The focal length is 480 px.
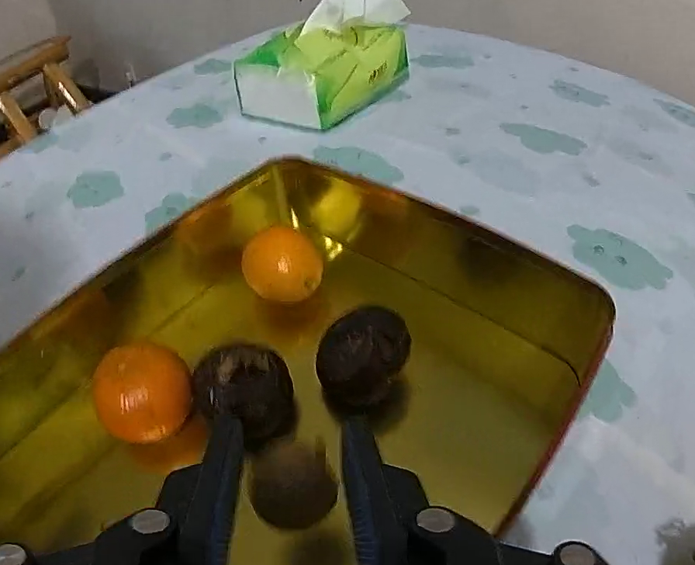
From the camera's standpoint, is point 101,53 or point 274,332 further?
point 101,53

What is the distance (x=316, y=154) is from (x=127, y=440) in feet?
0.78

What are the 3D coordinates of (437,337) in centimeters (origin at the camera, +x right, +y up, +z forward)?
(4.0, -2.4, 20.7)

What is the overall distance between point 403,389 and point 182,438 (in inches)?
3.63

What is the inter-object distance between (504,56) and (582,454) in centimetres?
46.2

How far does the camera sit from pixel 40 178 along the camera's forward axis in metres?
0.36

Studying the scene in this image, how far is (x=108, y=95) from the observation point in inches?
79.60

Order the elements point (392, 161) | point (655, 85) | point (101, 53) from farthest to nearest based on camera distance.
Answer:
point (101, 53) > point (655, 85) > point (392, 161)

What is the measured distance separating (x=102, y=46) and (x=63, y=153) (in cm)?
189.7

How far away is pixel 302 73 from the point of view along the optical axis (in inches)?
13.14

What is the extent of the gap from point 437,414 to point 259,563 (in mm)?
88

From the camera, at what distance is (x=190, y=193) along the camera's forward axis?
1.021 feet

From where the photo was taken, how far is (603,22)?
0.58 m

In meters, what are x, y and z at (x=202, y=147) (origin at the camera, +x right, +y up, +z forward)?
(-0.113, 0.109, 0.360)

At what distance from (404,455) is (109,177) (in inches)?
12.29

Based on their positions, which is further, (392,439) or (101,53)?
(101,53)

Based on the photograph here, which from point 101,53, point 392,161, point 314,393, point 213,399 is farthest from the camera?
point 101,53

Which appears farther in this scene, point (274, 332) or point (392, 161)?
point (392, 161)

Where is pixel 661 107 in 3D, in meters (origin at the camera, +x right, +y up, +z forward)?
(0.327, 0.181, 0.390)

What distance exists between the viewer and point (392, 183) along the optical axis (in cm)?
29.8

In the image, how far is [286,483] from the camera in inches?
5.57

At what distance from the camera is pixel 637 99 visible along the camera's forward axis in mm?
401

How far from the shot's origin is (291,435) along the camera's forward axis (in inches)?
7.03
